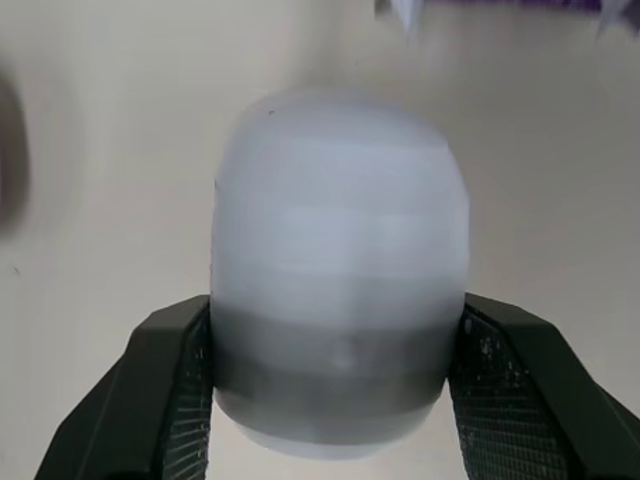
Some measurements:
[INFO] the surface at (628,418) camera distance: 2.6 inches
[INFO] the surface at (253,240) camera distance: 3.1 inches
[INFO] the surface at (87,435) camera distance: 2.4 inches
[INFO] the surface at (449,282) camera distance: 3.2 inches
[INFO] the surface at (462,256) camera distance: 3.3 inches
